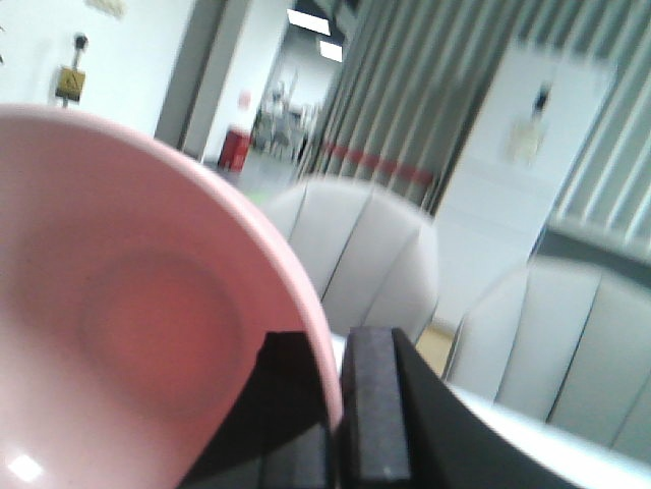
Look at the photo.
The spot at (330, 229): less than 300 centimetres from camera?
yes
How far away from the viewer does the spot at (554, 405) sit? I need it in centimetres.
The camera is 103 centimetres from the spot at (554, 405).
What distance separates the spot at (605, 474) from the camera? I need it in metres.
Roughly 0.57 metres.
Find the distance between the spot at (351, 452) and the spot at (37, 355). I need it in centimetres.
approx 12 centimetres
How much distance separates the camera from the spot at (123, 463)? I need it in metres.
The camera is 0.16 metres from the spot at (123, 463).
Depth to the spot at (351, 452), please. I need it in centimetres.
The spot at (351, 452) sits about 9 centimetres away.
